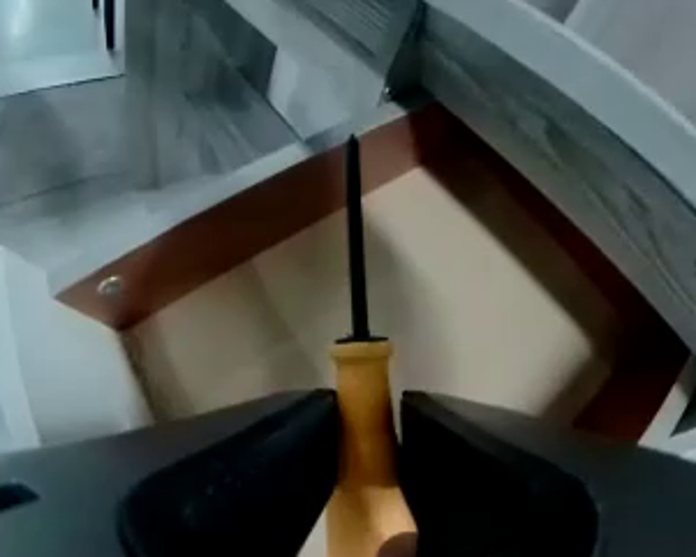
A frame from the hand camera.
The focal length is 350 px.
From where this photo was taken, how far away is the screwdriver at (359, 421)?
0.106 meters

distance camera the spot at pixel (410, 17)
0.121 meters

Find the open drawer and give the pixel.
(449, 280)

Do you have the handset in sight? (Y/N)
N

